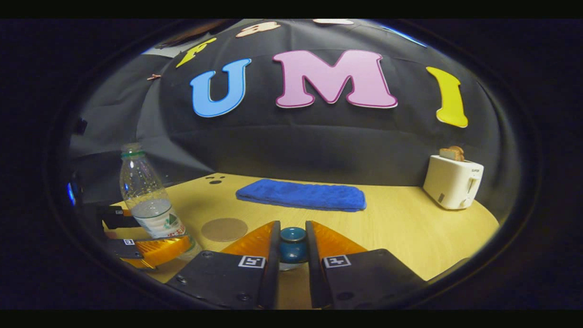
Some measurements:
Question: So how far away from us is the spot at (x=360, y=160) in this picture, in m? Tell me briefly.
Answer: 0.480 metres or so.

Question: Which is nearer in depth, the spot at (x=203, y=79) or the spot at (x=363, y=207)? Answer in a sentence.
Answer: It looks like the spot at (x=363, y=207) is nearer.

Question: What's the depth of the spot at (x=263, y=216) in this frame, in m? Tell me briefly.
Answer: Looks like 0.335 metres.

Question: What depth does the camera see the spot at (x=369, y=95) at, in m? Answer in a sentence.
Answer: It's about 0.389 metres away.

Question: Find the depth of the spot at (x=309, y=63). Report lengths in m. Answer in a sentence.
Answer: It's 0.417 metres away.

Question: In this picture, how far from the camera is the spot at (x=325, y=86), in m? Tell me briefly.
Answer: Maybe 0.426 metres.

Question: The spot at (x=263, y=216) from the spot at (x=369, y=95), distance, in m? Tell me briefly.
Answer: About 0.504 metres, straight-line.

